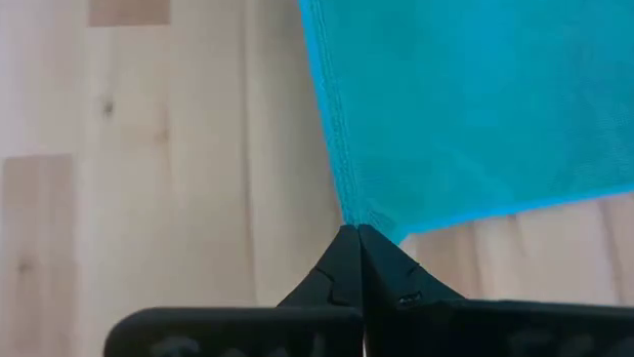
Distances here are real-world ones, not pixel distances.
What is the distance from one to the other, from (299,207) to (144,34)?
0.134m

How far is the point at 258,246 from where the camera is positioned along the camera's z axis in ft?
0.584

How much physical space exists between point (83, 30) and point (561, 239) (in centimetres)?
29.7

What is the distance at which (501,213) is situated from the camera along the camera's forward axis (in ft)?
0.601

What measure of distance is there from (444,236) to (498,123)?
2.81 inches

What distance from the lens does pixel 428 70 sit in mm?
188

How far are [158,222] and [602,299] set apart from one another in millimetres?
248

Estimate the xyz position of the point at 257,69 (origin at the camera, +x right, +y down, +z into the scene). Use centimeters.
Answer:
(-3.4, -6.2, 19.1)

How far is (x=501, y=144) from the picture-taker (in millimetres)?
186

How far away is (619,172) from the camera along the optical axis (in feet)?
0.614

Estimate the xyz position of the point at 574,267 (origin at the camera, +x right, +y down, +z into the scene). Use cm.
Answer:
(14.4, 5.0, 18.3)

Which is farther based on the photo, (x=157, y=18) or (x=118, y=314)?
(x=157, y=18)

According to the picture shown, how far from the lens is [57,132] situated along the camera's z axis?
0.182 meters

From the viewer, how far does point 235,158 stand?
7.23 inches

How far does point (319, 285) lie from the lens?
0.065 meters

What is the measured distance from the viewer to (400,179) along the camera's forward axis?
0.181 meters

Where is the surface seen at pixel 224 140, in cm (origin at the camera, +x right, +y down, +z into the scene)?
(-5.1, -2.1, 18.5)

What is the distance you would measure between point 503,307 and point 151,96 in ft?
0.649

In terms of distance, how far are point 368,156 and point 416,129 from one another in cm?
3.2
